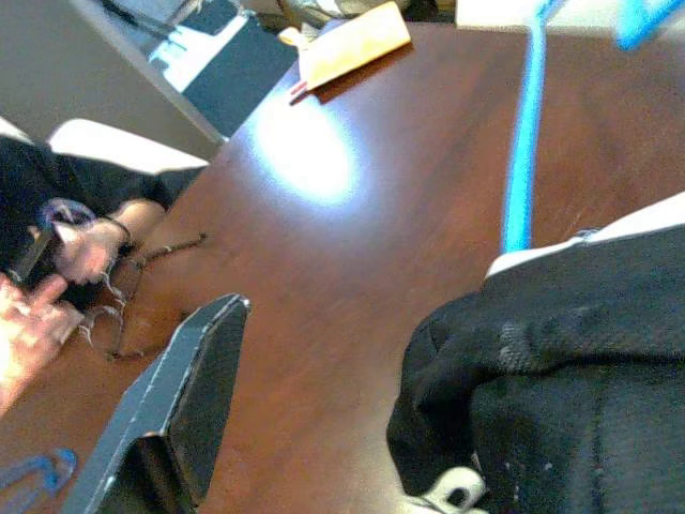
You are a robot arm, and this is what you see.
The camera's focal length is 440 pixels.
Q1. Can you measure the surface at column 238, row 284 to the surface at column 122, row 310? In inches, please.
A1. about 6.1 inches

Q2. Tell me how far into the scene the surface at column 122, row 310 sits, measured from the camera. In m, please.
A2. about 0.501 meters

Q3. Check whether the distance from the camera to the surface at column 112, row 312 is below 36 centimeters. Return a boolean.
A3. false

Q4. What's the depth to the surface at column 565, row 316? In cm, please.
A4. about 7.8 centimeters

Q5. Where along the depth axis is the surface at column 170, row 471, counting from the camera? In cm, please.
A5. about 7.1 centimeters

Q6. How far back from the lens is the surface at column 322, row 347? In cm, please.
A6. about 37.7 centimeters

